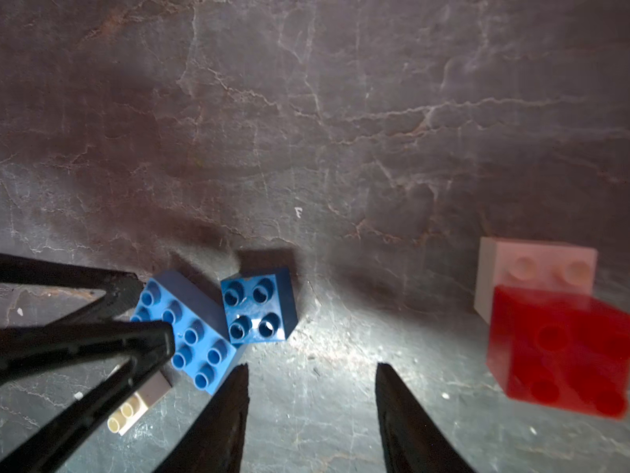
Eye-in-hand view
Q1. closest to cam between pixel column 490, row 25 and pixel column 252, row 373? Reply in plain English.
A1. Comparing pixel column 490, row 25 with pixel column 252, row 373, the nearer to the camera is pixel column 490, row 25.

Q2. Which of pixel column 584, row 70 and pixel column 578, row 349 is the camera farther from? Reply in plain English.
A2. From the camera's viewpoint, the farther of pixel column 584, row 70 and pixel column 578, row 349 is pixel column 584, row 70.

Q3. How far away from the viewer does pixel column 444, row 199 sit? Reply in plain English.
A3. Along the camera's viewing axis, pixel column 444, row 199 is 5.0 inches out.

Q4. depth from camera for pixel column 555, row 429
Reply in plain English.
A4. From the viewpoint of this photo, pixel column 555, row 429 is 4.9 inches away.

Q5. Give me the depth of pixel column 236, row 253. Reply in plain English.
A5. Looking through the camera, pixel column 236, row 253 is about 6.1 inches away.

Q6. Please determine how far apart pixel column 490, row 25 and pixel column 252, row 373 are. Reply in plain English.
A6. distance from pixel column 490, row 25 to pixel column 252, row 373 is roughly 8.0 inches

